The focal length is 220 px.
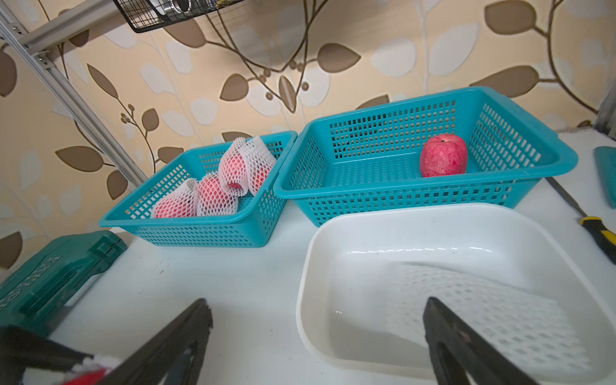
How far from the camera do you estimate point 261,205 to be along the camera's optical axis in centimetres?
34.6

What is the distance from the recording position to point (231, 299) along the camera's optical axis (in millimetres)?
321

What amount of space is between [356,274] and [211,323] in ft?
0.744

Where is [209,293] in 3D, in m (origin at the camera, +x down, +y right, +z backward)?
(0.154, -0.163, -0.341)

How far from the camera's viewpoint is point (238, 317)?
0.296m

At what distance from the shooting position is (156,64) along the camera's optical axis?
19.96 inches

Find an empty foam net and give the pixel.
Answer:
[483, 309]

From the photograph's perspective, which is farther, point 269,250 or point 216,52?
point 216,52

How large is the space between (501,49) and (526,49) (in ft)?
0.126

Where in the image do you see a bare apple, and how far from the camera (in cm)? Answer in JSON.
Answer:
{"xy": [443, 156], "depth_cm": 33.4}

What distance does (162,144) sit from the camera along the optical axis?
0.647m

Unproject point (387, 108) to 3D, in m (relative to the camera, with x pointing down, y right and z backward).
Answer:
(-0.153, 0.152, -0.439)

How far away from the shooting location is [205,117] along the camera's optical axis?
563 millimetres

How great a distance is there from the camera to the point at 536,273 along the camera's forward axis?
214mm

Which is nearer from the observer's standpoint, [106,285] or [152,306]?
[152,306]

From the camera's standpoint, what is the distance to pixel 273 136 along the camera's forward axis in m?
0.491

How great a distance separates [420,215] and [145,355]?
276mm

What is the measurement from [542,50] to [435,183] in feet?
1.169
